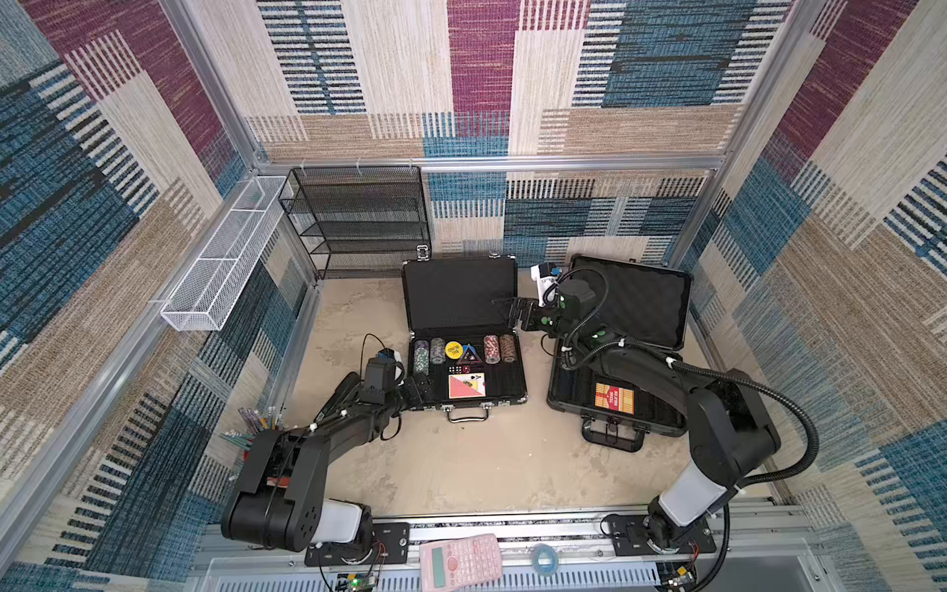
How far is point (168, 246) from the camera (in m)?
0.69
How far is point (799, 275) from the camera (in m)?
0.76
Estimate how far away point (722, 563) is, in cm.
71.7
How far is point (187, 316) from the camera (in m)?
0.69
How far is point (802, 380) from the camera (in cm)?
76.7
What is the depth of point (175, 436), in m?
0.70
